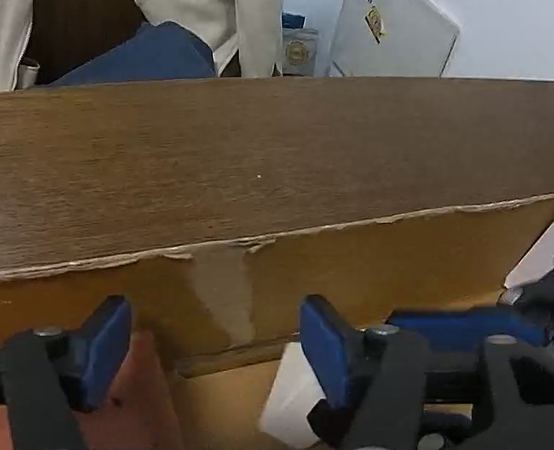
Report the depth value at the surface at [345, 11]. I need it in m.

Around 1.303m.

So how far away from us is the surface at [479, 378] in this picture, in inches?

The camera is 3.7in from the surface at [479, 378].

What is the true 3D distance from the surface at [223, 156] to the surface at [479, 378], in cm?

~24.0cm

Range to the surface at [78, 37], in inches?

Roughly 30.2in.

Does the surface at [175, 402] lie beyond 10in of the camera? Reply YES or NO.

NO

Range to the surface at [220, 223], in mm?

That's 277mm.

